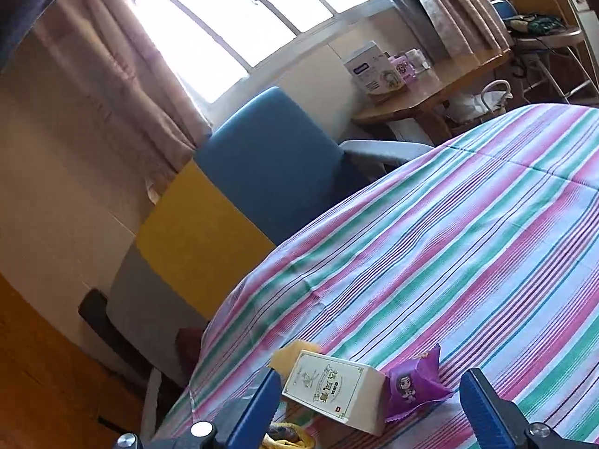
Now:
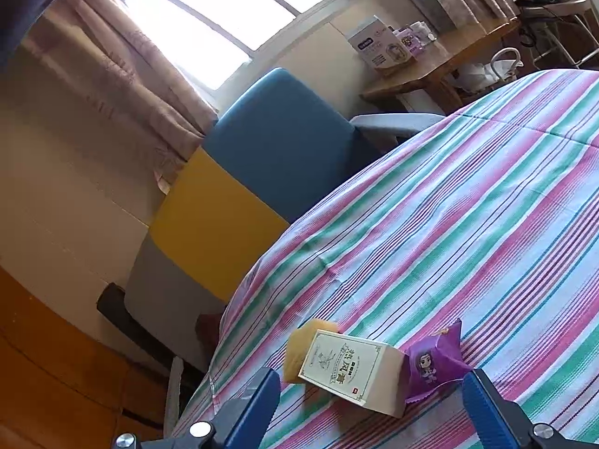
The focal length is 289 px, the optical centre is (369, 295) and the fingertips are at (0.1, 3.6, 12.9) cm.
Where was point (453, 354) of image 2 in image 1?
[432, 377]
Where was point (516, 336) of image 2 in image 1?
[491, 361]
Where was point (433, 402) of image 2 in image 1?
[412, 422]
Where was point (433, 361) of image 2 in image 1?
[412, 382]
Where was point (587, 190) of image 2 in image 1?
[565, 223]
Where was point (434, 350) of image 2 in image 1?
[414, 372]
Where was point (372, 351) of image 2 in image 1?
[355, 372]
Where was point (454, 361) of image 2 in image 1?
[433, 383]
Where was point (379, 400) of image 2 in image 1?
[361, 419]
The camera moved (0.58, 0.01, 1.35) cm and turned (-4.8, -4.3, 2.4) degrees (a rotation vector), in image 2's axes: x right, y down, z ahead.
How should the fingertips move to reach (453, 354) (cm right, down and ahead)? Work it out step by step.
In image 1: (432, 377)
Lens distortion: small
Without the rotation = (432, 377) rotated by (4.8, 4.3, -2.4) degrees = (457, 350)
Disparity in x = 457 - 453 = 4 px, too small to triangulate
Depth by eye ~ 21.6 cm
Right of the camera ~ 6.6 cm
Down from the camera ~ 4.6 cm
Offset = (right, down, depth) - fingertips = (6.6, 4.6, 21.6) - (0.1, 3.6, 12.9) = (6.5, 1.0, 8.7) cm
Would closing now pinch that exact spot? no
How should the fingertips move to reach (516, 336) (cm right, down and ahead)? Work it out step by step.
In image 1: (491, 361)
Lens distortion: too large to triangulate
Depth by eye ~ 20.5 cm
Right of the camera ~ 11.5 cm
Down from the camera ~ 3.2 cm
Offset = (right, down, depth) - fingertips = (11.5, 3.2, 20.5) - (0.1, 3.6, 12.9) = (11.4, -0.4, 7.6) cm
Would closing now pinch that exact spot? no
